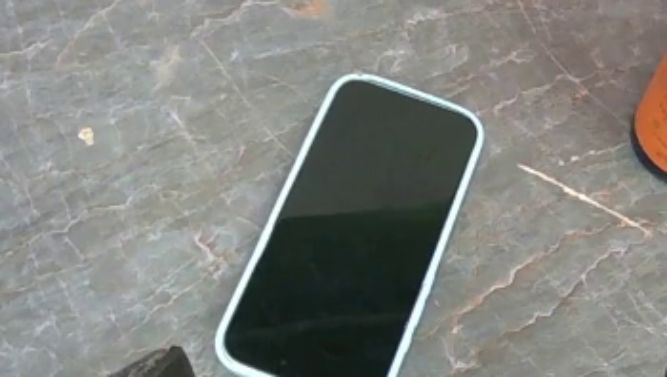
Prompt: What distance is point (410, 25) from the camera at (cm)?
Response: 42.4

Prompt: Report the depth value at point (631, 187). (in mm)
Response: 378

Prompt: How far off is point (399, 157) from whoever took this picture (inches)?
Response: 14.9

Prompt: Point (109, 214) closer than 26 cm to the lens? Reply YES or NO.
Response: NO

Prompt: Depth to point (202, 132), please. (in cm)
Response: 40.1

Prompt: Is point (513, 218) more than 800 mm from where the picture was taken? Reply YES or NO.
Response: NO

